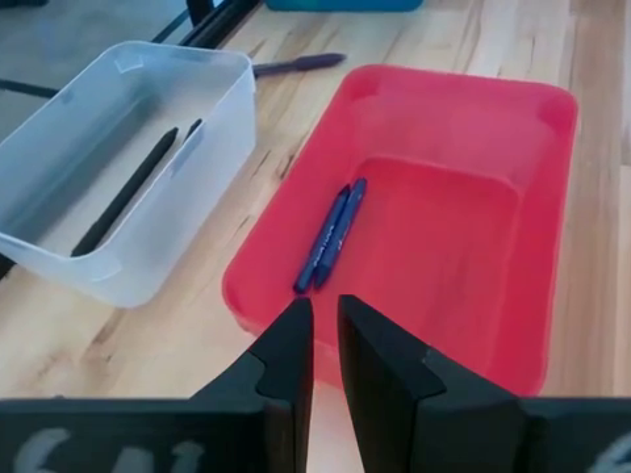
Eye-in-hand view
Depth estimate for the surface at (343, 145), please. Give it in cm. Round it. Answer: Roughly 28 centimeters from the viewpoint.
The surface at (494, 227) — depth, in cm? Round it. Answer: Roughly 27 centimeters.
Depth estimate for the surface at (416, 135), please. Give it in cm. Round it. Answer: 29 centimeters, roughly.
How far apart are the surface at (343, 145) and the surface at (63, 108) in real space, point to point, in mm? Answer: I'd say 202 millimeters.
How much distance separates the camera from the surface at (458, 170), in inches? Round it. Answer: Roughly 12 inches.
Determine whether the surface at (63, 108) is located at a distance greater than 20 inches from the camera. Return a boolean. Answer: False
